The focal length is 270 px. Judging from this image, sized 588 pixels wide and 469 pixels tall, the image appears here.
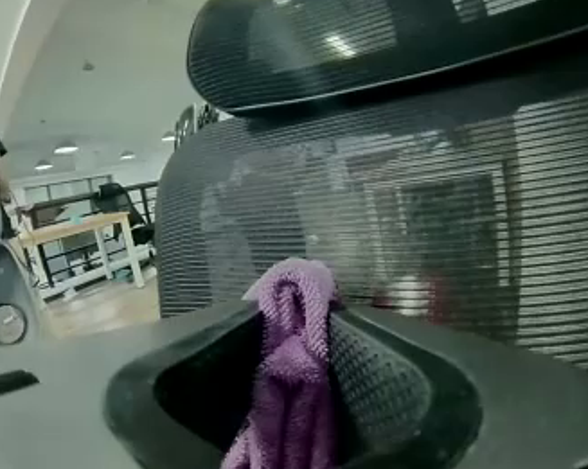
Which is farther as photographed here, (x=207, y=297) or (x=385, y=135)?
(x=207, y=297)

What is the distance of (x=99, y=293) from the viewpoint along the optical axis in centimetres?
277.3

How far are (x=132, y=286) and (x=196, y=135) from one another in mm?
3228

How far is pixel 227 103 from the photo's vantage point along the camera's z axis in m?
0.217

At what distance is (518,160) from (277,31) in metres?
0.217

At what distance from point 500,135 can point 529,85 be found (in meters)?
0.044

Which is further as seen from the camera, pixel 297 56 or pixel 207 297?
pixel 207 297

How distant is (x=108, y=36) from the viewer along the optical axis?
2.934 m

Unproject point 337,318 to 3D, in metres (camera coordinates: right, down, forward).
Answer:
(0.015, 0.031, 0.098)

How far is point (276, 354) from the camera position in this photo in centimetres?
10.3

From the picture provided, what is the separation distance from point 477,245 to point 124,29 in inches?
190.92

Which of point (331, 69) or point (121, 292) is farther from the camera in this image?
point (121, 292)

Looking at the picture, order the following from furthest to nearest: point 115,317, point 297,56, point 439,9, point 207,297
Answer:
point 115,317 > point 207,297 > point 297,56 > point 439,9

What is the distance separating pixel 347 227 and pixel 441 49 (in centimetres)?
14.8

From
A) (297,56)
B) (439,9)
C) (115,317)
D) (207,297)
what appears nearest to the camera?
(439,9)

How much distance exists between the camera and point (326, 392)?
4.05 inches

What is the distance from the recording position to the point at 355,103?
0.192m

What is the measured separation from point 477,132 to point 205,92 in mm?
222

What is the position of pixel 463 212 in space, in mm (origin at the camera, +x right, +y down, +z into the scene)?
(111, -10, 162)

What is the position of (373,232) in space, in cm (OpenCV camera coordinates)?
(5.6, 0.0, 19.0)

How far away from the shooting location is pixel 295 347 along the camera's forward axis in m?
0.104

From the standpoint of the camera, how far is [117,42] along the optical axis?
3.133 meters

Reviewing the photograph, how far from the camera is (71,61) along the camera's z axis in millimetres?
3141
